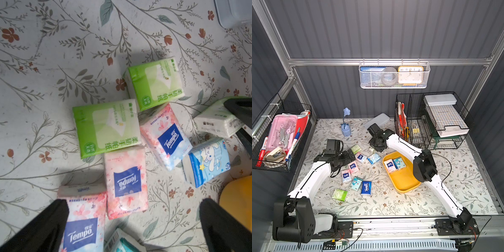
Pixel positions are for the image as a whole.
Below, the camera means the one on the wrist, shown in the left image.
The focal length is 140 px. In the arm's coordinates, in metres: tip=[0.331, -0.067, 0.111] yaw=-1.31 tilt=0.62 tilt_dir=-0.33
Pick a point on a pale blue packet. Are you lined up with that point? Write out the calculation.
Pale blue packet: pixel (207, 161)
Going straight down, the gripper lands at: (108, 176)
Gap right in the image ≈ 0.149 m
Gap up in the image ≈ 0.005 m
Image right, in the arm's axes = (cos(yaw), sin(yaw)) = (cos(-1.31), sin(-1.31)) = (0.258, -0.966)
Image up, in the arm's axes = (-sin(yaw), cos(yaw)) = (0.966, 0.258)
Move = gap right × image right + gap up × image up = 0.149 × (0.258, -0.966) + 0.005 × (0.966, 0.258) = (0.043, -0.143) m
New position = tip + move = (0.331, -0.067) + (0.043, -0.143) = (0.374, -0.210) m
Distance to move = √(0.043² + (-0.143)²) = 0.149 m
Lined up (within 0.02 m)? 0.149 ≥ 0.02, so no
